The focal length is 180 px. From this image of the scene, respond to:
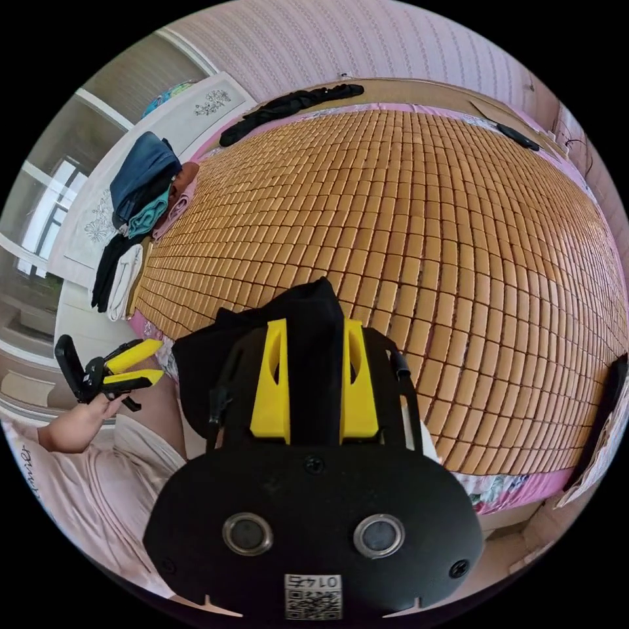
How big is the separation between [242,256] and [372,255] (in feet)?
0.629

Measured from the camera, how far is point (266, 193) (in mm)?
290

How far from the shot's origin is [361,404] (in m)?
0.066

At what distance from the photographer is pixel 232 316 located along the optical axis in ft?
0.744

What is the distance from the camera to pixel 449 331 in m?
0.146

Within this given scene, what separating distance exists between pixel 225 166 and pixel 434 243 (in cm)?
63.8

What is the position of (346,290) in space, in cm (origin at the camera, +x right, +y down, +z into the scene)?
(3.3, -3.2, 19.5)

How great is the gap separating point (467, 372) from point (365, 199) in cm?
24.6

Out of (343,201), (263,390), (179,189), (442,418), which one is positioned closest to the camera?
(263,390)

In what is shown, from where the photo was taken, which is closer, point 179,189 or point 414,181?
point 414,181

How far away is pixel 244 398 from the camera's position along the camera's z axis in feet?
0.221

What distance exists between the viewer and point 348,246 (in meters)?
0.208

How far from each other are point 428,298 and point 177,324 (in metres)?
0.393

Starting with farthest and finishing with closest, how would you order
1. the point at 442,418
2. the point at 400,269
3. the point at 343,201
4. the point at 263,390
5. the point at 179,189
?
the point at 179,189, the point at 343,201, the point at 400,269, the point at 442,418, the point at 263,390

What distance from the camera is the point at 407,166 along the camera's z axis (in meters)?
0.206

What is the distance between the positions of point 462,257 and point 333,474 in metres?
0.222

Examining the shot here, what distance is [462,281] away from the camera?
150mm

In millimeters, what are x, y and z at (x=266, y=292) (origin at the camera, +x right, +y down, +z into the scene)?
(-64, -36, 229)

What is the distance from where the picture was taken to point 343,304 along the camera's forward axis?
0.193m

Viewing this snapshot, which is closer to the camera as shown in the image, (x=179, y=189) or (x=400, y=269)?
(x=400, y=269)

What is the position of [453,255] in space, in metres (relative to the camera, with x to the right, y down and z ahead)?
(0.150, -0.070, 0.158)

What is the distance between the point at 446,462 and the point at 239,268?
1.158ft
